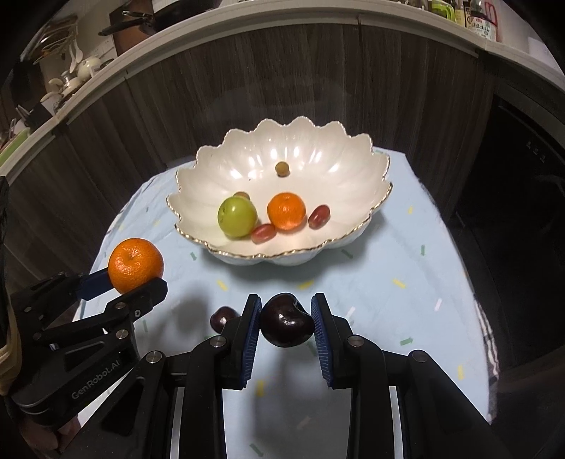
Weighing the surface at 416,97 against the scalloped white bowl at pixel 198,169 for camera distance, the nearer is the scalloped white bowl at pixel 198,169.
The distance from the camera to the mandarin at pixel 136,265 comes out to thirteen centimetres.
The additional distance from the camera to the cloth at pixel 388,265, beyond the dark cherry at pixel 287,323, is twelve centimetres.
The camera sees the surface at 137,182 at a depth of sixty-two centimetres.
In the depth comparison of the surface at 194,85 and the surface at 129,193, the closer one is the surface at 194,85.
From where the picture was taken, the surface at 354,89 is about forty centimetres away.
